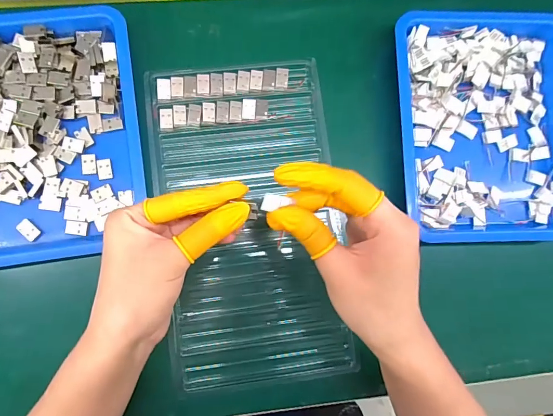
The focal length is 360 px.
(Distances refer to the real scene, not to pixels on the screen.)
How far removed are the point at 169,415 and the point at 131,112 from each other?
0.261 meters

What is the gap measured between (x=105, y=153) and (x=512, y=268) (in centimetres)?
45.5

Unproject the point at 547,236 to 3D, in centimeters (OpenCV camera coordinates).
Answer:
(25.1, 2.7, 35.7)

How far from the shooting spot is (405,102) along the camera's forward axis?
1.113 ft

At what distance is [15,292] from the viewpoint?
0.307 m

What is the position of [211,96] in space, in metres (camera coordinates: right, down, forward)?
(-0.062, -0.104, 0.331)

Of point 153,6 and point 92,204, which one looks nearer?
point 92,204

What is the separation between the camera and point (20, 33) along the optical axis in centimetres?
29.8

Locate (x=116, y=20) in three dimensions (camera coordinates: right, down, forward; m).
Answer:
(-0.143, -0.166, 0.307)

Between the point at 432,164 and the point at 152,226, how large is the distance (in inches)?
10.54

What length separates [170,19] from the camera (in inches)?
13.37

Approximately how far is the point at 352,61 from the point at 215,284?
25.4cm

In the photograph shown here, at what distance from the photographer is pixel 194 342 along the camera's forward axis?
12.15 inches

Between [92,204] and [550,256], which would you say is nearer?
[92,204]

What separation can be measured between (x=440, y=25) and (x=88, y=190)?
0.366m

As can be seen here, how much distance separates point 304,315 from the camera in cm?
33.0

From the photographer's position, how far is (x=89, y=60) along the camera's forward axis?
12.15 inches

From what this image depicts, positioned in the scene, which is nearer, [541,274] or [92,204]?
[92,204]

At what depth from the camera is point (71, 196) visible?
0.986 feet

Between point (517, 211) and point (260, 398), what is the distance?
0.298 meters

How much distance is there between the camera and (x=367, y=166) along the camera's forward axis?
0.345 metres

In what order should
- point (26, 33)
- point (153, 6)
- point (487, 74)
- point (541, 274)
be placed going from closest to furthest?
point (26, 33)
point (153, 6)
point (487, 74)
point (541, 274)

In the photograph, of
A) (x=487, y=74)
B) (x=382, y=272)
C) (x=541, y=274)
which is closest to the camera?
(x=382, y=272)
